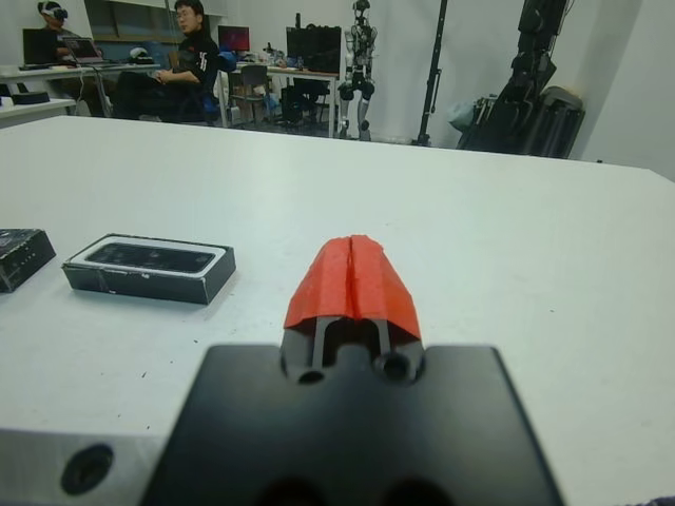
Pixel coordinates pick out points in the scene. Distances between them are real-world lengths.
Prompt: Say how far the spot at pixel (473, 168) is from the spot at pixel (97, 349).
Response: approx. 546 millimetres

Prompt: Between the spot at pixel (421, 39) and the spot at pixel (193, 62), how far is it?
Response: approx. 1760 millimetres

Prompt: Check whether the distance from the camera to the spot at pixel (545, 392) exceeds 100 millimetres. Yes or no?
Response: yes

Prompt: Which one is farther, camera-wise: the spot at pixel (55, 333) or the spot at pixel (473, 168)?
Response: the spot at pixel (473, 168)

Prompt: Is the spot at pixel (309, 100) nearer the camera than the spot at pixel (421, 39), or is it the reverse?
Response: the spot at pixel (421, 39)

Prompt: How much farther from the viewer is the spot at pixel (193, 62) than the spot at pixel (97, 349)?
Response: approx. 2062 millimetres

Prompt: Estimate the real-world distance between the spot at pixel (309, 100) and the spot at pixel (545, 392).
Response: approx. 3420 millimetres

